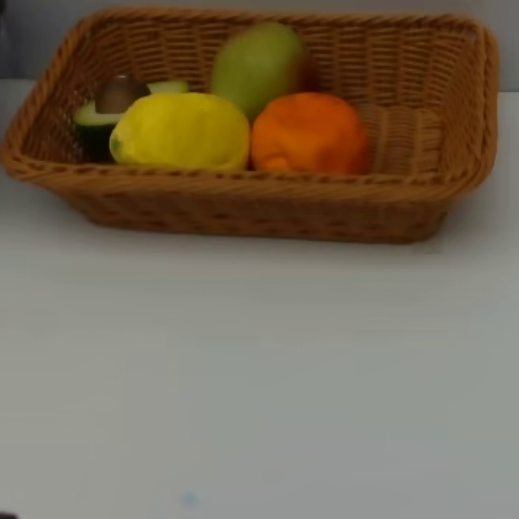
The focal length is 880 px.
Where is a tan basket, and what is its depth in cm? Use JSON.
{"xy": [427, 149], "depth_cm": 60.8}
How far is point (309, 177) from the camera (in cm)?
50.5
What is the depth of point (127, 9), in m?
0.632
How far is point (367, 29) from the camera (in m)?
0.617
